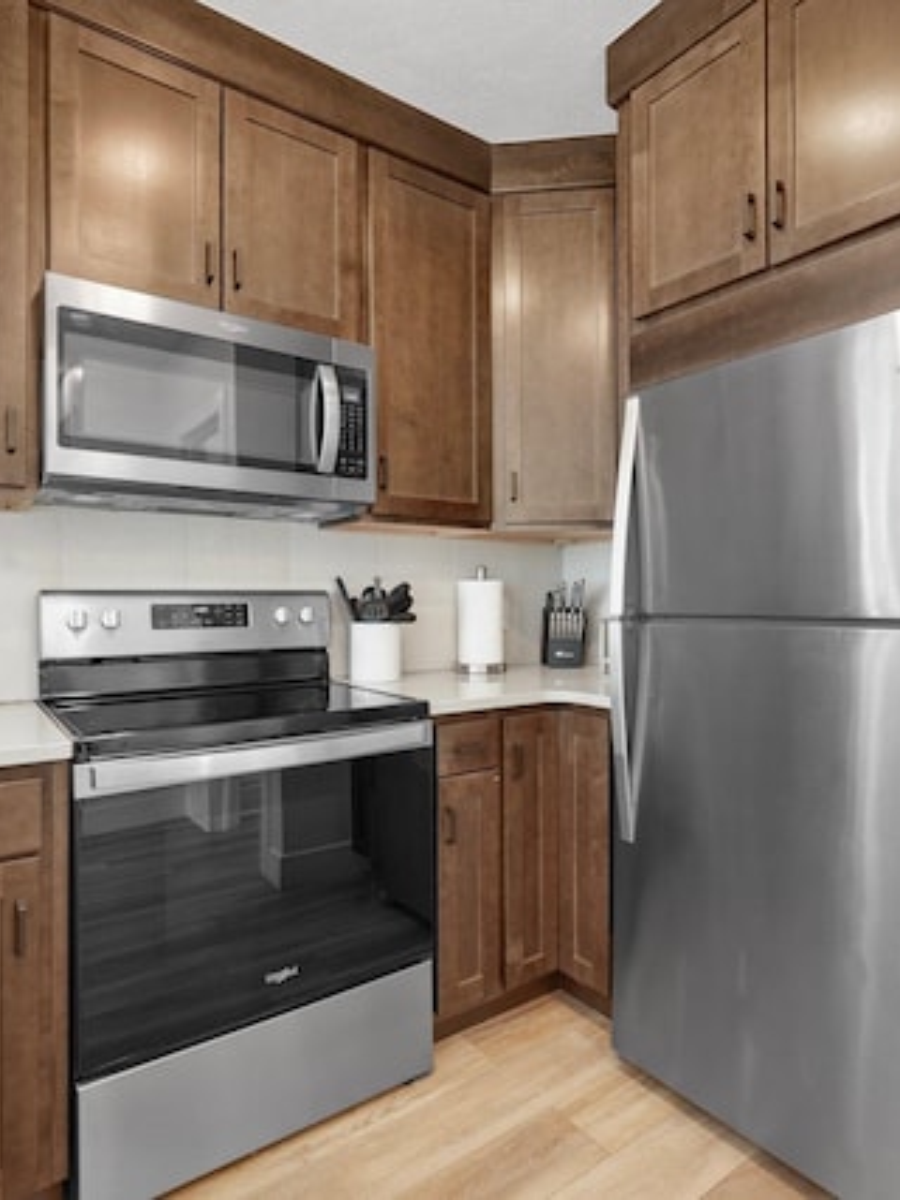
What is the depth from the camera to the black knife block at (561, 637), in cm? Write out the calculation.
Opposite edges: (564, 606), (564, 668)
Physical size across the view ≈ 21.5 cm
Apparent size = 668 - 606 = 62 px
Focal length ≈ 830 px
Distance = focal length · physical size / apparent size = 830 · 21.5 / 62 = 287.8 cm
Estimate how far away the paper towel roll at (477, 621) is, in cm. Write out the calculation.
Opposite edges: (480, 567), (480, 675)
Physical size across the view ≈ 33.9 cm
Apparent size = 675 - 567 = 108 px
Distance = focal length · physical size / apparent size = 830 · 33.9 / 108 = 260.5 cm
